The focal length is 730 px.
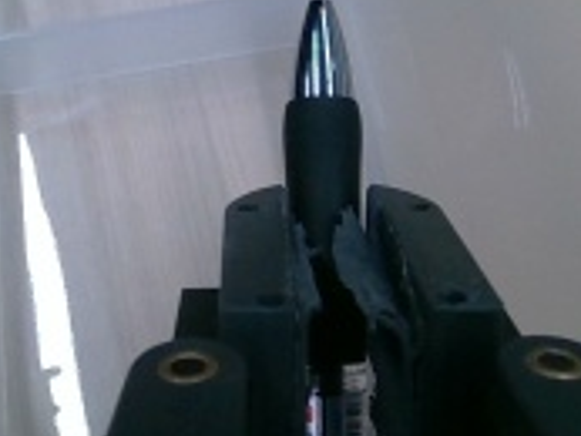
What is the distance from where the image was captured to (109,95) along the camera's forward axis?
0.154m

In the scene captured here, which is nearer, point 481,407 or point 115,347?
point 481,407

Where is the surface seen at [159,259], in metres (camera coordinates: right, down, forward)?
(-0.026, 0.008, 0.142)

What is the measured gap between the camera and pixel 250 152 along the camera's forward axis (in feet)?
0.493

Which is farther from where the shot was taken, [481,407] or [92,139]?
[92,139]

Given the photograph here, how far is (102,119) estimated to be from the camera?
153 millimetres

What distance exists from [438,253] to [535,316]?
6.5cm

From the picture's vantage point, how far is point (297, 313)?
7.6 cm

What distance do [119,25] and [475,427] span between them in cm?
12.0

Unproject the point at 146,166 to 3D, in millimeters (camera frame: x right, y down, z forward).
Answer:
(-30, -11, 149)

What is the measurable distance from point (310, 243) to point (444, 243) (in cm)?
1.9

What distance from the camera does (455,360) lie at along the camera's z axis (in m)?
0.074

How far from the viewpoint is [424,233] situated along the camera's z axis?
0.088 m

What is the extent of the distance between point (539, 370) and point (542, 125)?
0.095m

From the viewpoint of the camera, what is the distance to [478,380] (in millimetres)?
75

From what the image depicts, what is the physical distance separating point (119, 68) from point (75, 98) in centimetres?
1.2

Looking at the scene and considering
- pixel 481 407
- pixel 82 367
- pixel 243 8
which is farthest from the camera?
pixel 243 8

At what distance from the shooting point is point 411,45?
160 millimetres

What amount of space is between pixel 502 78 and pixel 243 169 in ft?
0.193

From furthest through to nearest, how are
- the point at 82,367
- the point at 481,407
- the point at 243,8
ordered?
1. the point at 243,8
2. the point at 82,367
3. the point at 481,407

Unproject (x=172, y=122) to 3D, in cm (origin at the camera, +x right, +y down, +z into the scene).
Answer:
(-2.5, -2.0, 15.2)

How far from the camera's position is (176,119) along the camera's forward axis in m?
0.153
